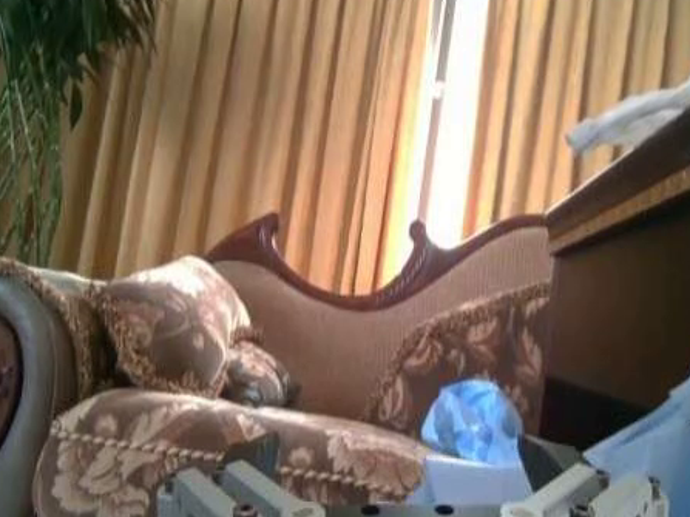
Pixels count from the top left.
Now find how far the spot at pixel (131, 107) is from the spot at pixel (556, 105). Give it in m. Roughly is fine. ~2.2 m
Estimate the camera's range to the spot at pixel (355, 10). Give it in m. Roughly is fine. ~2.5 m
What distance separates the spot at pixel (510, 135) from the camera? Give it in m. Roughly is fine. ~2.5 m
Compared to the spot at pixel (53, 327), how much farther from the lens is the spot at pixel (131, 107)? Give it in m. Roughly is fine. ~1.6 m
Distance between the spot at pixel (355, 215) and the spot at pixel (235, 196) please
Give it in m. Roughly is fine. ~0.6 m
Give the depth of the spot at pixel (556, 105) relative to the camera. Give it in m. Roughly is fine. ~2.5 m
